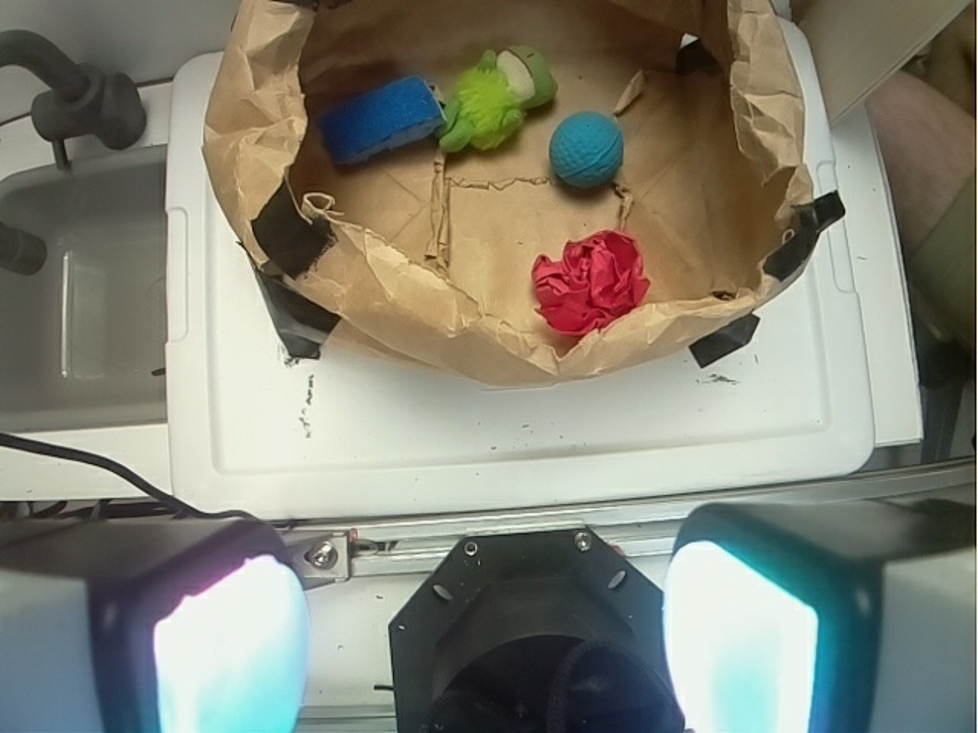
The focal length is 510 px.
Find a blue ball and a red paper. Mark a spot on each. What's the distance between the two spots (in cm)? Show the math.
Blue ball: pixel (589, 141), depth ≈ 26.5 cm
Red paper: pixel (596, 286), depth ≈ 25.6 cm
Gap in the image plane ≈ 8.0 cm
Depth gap = 26.5 - 25.6 = 0.9 cm
Distance = √(gap in the image plane² + depth gap²) = √(8.0² + 0.9²) = 8.1 cm
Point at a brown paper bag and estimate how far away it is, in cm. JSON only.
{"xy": [436, 229], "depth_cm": 28.8}
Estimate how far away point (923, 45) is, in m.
0.212
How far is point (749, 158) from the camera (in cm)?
21.0
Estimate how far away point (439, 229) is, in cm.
28.8
